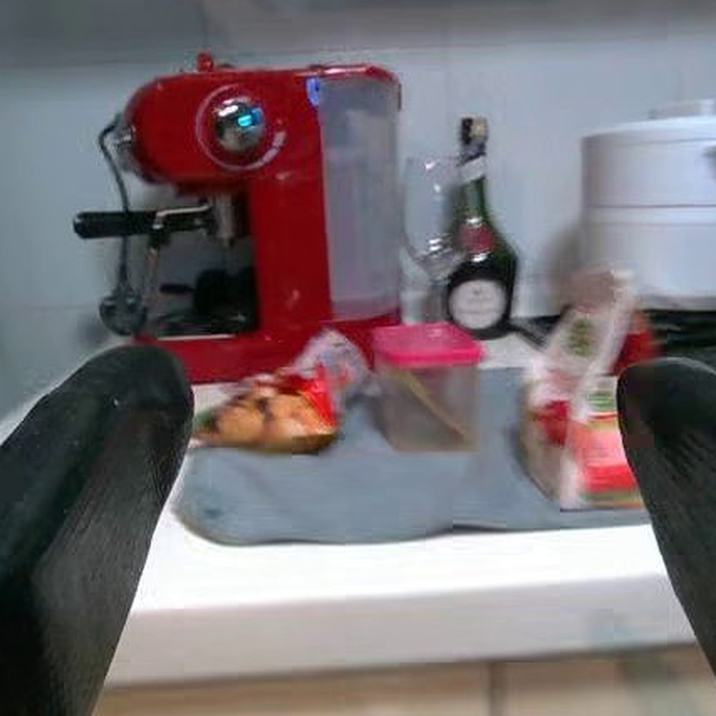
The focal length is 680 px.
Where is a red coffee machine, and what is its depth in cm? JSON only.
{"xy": [280, 158], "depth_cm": 59.0}
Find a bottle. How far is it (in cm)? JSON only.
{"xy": [482, 284], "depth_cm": 71.9}
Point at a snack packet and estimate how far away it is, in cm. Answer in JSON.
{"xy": [280, 413], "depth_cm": 41.8}
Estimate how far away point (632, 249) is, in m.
0.622
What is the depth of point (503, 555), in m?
0.308
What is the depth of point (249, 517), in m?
0.343
